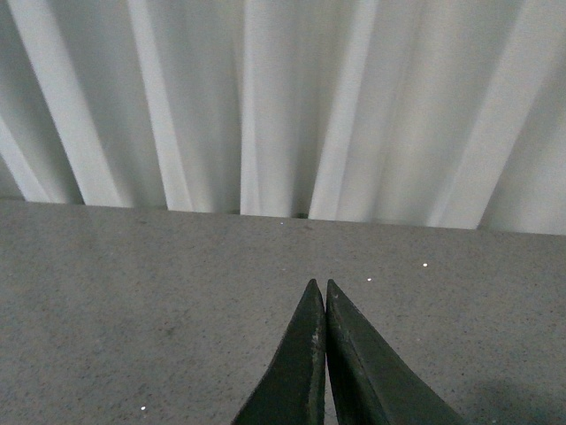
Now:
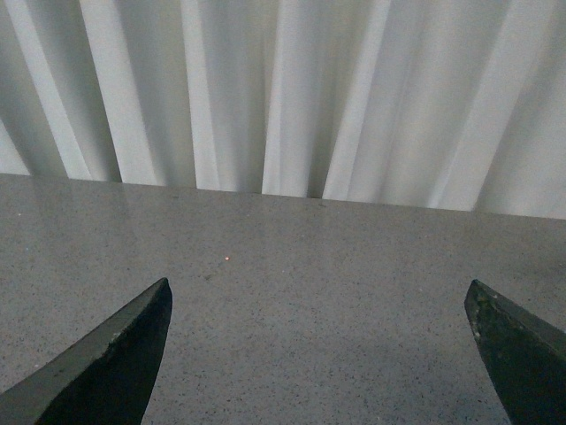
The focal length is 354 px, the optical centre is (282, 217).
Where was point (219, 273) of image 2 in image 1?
[184, 324]
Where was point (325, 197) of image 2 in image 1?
[311, 216]
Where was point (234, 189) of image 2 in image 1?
[210, 209]
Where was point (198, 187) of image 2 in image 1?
[169, 208]
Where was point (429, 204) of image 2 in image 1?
[429, 223]
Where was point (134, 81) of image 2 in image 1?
[83, 96]
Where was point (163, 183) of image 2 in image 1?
[130, 205]
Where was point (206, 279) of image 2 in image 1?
[168, 333]
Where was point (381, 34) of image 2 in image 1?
[369, 34]
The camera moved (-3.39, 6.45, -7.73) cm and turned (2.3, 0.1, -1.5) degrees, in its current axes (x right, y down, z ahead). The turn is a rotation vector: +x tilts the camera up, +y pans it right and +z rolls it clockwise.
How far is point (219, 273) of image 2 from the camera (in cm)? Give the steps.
Same point in image 1: (184, 324)
Lens distortion: small
With the camera's turn undone = (184, 324) rotated by (-2.3, -0.1, 1.5) degrees = (179, 337)
Disparity in y = 337 - 273 = 64 px
Pixels from centre = 337 - 217 = 120 px
Depth = (focal length × move down - pixels from centre × move ahead) / disparity = (354 × 6.45 - 120 × (-7.73)) / 64 = (2283.3 - (-927.6)) / 64 = 3210.9 / 64 = 50.2 cm
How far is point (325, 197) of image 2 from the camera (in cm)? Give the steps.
Same point in image 1: (311, 216)
Lens distortion: small
With the camera's turn undone = (311, 216) rotated by (-2.3, -0.1, 1.5) degrees = (310, 231)
Disparity in y = 231 - 197 = 34 px
Pixels from centre = 231 - 217 = 14 px
Depth = (focal length × move down - pixels from centre × move ahead) / disparity = (354 × 6.45 - 14 × (-7.73)) / 34 = (2283.3 - (-108.22)) / 34 = 2391.52 / 34 = 70.3 cm
